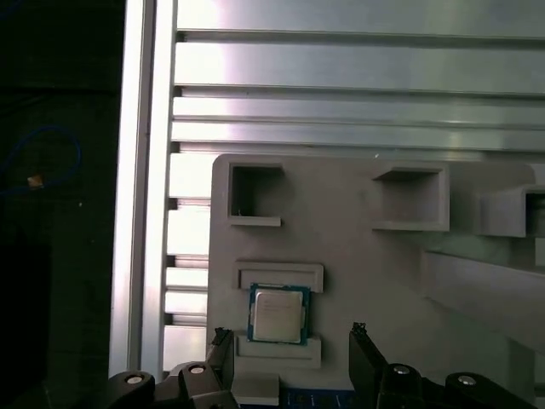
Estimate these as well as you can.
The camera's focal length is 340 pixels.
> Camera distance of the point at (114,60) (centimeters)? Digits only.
111.2
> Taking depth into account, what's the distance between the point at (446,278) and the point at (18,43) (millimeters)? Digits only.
1461
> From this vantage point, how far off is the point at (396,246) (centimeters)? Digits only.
22.4
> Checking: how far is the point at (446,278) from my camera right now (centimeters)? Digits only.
19.4
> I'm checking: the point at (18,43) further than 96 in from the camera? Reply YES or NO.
NO
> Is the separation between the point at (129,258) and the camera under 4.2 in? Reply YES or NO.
NO
